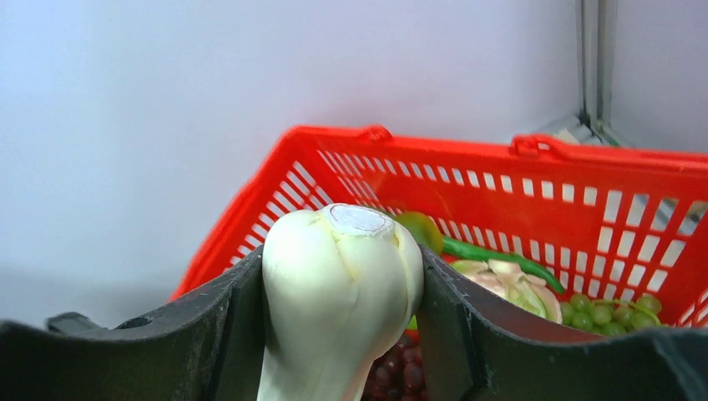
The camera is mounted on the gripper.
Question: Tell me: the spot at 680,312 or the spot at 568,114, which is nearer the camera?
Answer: the spot at 680,312

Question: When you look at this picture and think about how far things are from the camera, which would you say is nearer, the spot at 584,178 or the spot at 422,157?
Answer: the spot at 584,178

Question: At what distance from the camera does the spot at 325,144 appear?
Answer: 0.43 metres

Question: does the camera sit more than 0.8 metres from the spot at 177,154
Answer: no

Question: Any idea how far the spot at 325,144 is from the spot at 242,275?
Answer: 0.34 metres

